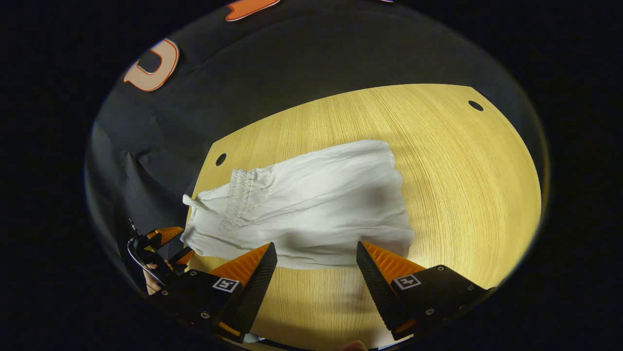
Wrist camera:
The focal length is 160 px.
[request] Range to point 342,91, in mm?
[reply] 398 millimeters
[request] Range to point 340,80, in mm?
[reply] 356 millimeters
[request] Range to point 258,153, in mm?
[reply] 407 millimeters
[request] Range to point 198,180, in mm?
[reply] 504 millimeters
